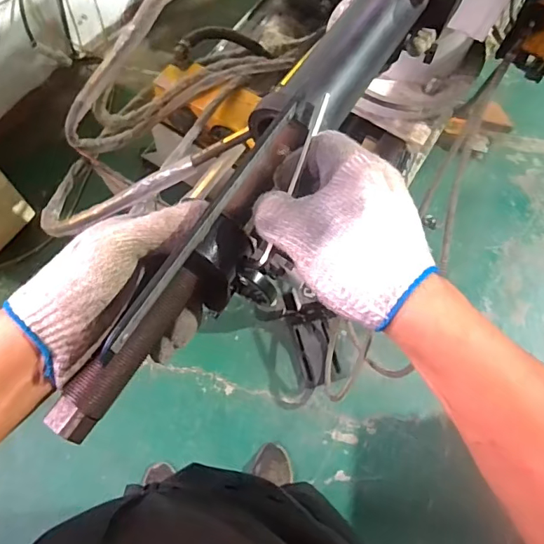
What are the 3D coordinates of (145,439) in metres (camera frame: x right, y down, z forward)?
(-0.377, 0.493, 1.425)

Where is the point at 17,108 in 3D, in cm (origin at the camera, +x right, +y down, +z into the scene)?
(-93.2, -59.9, 162.8)

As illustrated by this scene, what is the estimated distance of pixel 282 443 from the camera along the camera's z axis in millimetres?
1491

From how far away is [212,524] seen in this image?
0.375m

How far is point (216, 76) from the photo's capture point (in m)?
1.276

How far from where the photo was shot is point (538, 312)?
5.686ft

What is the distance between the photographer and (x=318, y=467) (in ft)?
4.843

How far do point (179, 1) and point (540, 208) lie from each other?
1753 millimetres

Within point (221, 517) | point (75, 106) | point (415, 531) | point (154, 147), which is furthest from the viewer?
point (154, 147)

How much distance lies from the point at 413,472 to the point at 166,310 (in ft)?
4.534

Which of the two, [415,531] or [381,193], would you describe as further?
[415,531]

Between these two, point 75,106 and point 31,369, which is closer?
point 31,369

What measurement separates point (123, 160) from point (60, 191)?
0.599 m

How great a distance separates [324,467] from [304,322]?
42.8cm

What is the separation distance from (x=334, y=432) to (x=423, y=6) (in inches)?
50.84

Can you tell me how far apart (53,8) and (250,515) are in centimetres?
171.0

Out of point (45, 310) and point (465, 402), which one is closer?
point (45, 310)

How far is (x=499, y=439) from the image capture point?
29.7 cm

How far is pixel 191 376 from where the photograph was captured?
59.60 inches

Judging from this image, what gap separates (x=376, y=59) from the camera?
1.356ft

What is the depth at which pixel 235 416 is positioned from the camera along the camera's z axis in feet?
4.837

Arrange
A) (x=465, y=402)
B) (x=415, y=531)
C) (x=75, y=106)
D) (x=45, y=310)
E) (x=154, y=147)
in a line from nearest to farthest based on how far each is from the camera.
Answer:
(x=45, y=310), (x=465, y=402), (x=75, y=106), (x=415, y=531), (x=154, y=147)

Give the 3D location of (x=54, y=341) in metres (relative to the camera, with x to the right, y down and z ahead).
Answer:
(-0.132, 0.041, 0.283)
